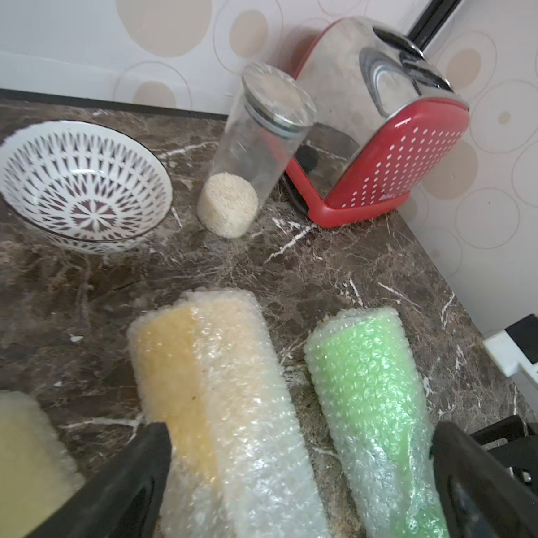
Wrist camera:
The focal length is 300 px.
Prompt: What is the distance that the fingertips are from the bubble wrap seen at x=364, y=374?
Response: ~16.8 centimeters

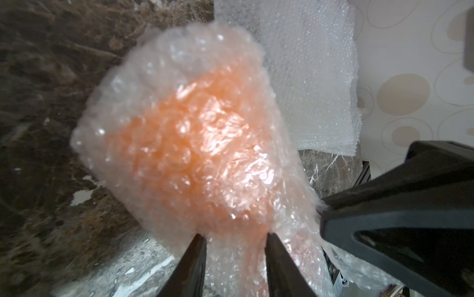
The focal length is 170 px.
Prompt: What is the distance that the fingertips are from the bubble wrap seen at x=303, y=31?
Response: ~31.5 centimeters

